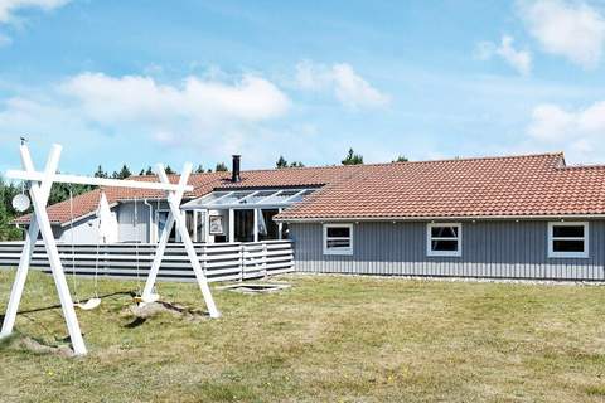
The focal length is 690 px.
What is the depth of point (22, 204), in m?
11.133
